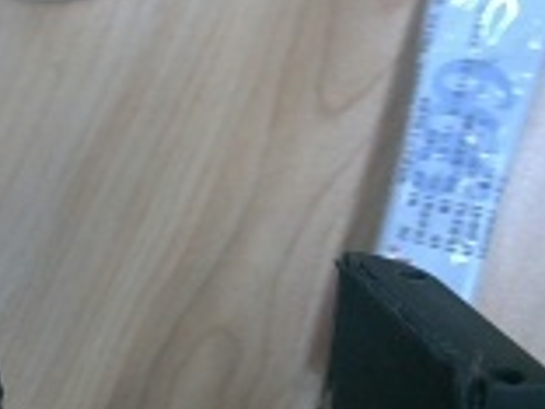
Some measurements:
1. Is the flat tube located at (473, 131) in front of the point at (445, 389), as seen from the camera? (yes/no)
No
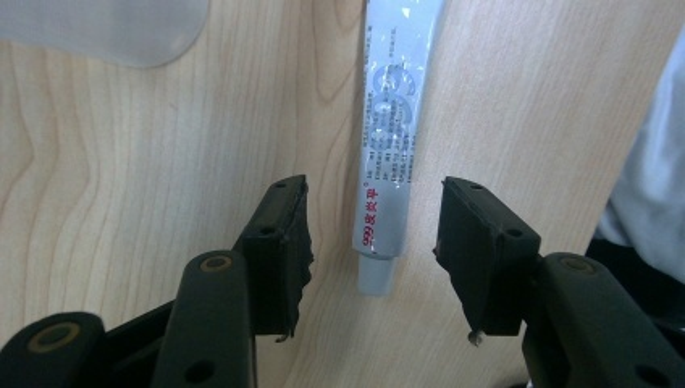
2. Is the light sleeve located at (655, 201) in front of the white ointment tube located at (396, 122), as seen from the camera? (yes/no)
No
